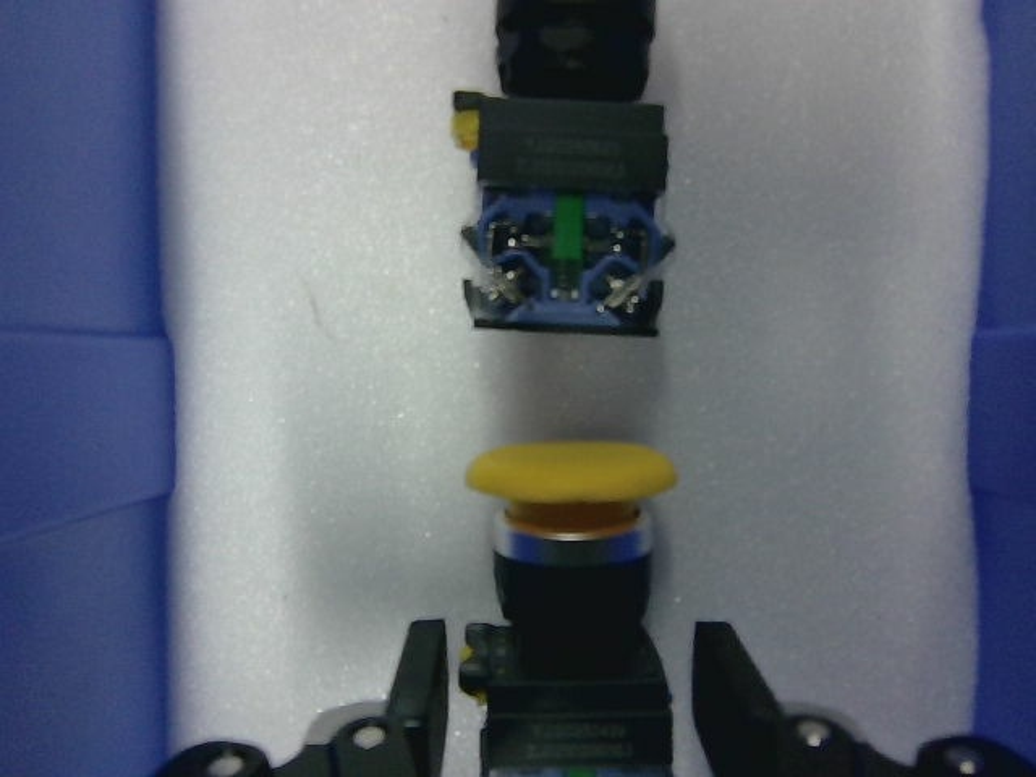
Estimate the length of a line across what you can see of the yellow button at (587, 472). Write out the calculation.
Physical size ~ 3.9 cm
Endpoints: (468, 472), (674, 472)
Size in the image = 674 - 468 = 206 px
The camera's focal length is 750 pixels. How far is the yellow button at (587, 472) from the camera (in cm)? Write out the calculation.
Distance = focal length * physical size / size in the image = 750 * 3.9 / 206 = 14.2 cm
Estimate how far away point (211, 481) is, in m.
0.16
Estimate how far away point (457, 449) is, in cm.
15.9
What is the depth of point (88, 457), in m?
0.13
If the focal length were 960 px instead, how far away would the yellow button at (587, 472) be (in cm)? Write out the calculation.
Distance = focal length * physical size / size in the image = 960 * 3.9 / 206 = 18.2 cm
